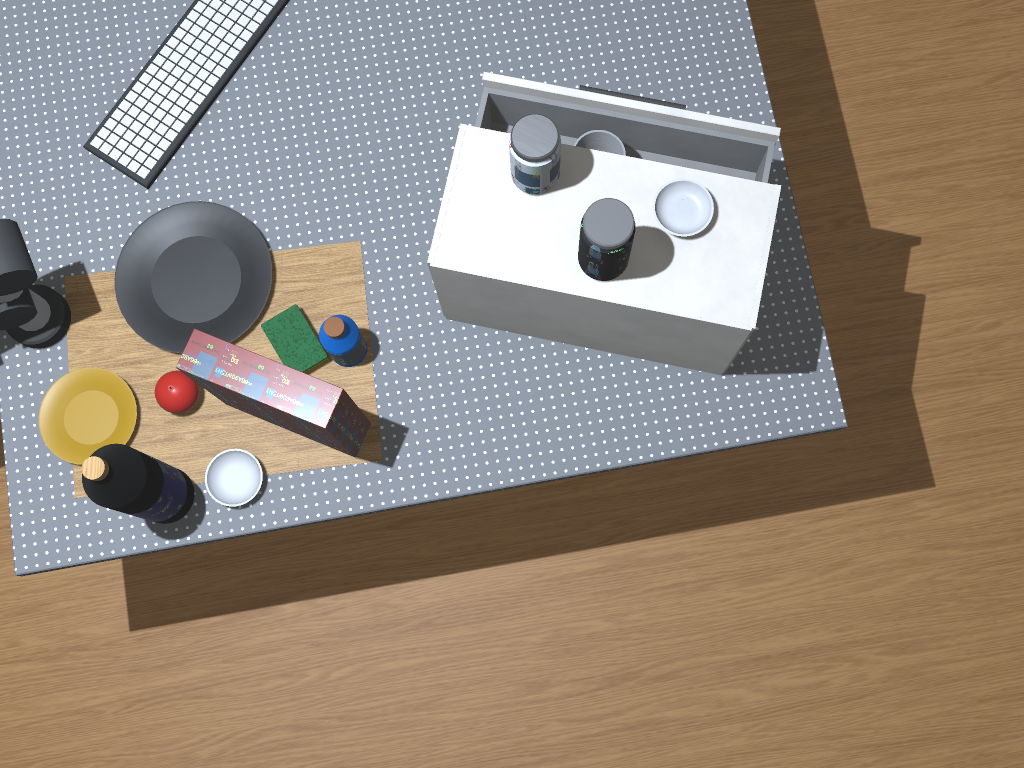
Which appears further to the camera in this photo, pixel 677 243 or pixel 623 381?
pixel 623 381

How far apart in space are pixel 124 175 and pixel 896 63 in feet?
5.467

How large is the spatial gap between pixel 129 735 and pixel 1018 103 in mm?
2285

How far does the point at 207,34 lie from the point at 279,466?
28.83 inches

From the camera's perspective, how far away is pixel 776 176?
1958 mm

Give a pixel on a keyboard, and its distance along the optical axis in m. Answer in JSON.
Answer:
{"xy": [180, 85], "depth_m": 1.999}

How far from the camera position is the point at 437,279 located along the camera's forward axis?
1707 millimetres

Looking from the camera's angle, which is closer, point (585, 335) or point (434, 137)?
point (585, 335)

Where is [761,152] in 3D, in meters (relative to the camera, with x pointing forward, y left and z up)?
(1.730, -0.354, 0.329)

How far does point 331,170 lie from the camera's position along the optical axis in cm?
198.0

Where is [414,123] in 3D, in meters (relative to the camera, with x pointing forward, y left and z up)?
(1.993, 0.159, 0.426)

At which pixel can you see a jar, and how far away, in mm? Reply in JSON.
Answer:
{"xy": [606, 239], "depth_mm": 1496}

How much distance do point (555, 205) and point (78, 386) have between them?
816 millimetres

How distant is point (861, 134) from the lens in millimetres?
2642

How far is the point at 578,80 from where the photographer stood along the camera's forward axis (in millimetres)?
2001

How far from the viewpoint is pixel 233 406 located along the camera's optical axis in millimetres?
1880

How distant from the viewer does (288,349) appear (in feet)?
6.205

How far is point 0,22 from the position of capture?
6.722 feet
